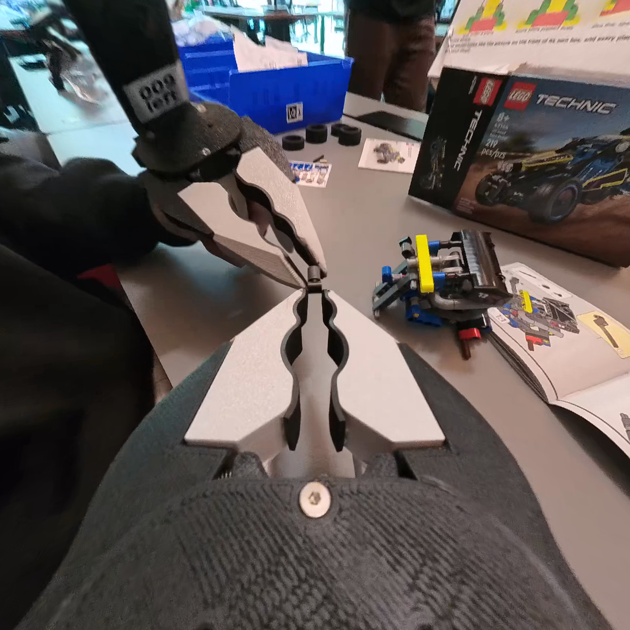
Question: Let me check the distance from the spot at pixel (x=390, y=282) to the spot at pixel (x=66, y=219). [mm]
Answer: 298

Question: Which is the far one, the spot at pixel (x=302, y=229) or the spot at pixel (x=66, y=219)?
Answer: spot at pixel (x=66, y=219)

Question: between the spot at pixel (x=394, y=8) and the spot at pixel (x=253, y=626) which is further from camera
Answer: spot at pixel (x=394, y=8)

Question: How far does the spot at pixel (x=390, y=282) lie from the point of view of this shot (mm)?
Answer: 220

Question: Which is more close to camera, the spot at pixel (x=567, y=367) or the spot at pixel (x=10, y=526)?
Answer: spot at pixel (x=10, y=526)

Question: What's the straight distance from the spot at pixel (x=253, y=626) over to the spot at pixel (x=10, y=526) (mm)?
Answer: 185

